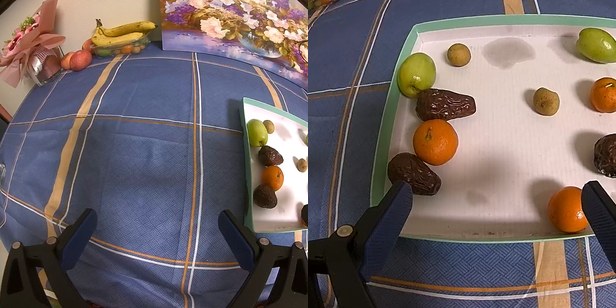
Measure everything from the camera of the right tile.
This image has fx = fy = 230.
- Of the orange at (435,141) and the small brown longan at (459,54), which one is farther from the camera? Return JSON.
- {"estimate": "small brown longan"}
- how wide would u say the small brown longan at (459,54) is
I need it in centimeters. Return JSON.
- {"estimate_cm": 2.6}
